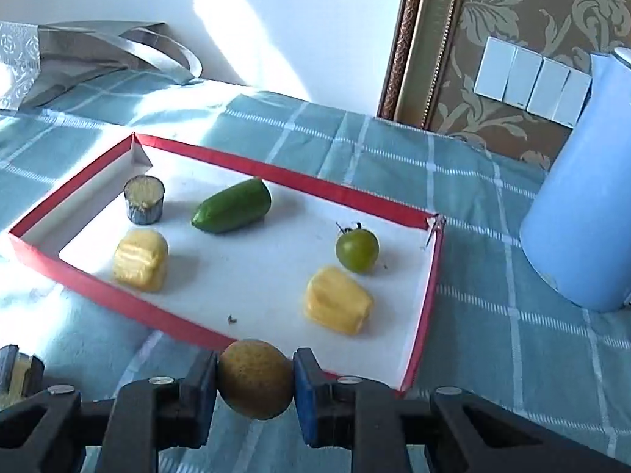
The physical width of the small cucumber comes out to 3.4 centimeters.
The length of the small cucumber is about 7.0 centimeters.
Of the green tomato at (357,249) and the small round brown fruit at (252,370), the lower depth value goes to the small round brown fruit.
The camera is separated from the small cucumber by 37.9 centimeters.
